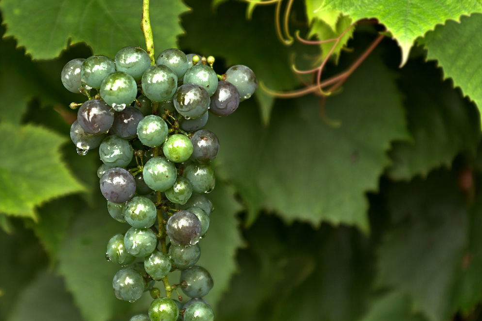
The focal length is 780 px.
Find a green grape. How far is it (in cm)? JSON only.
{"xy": [118, 90], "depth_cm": 31.4}
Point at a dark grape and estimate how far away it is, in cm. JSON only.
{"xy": [191, 101], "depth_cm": 31.8}
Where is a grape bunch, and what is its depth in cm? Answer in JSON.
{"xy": [156, 183], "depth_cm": 32.0}
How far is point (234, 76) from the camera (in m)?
0.343
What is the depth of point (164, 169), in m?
0.319
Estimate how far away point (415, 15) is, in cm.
37.4
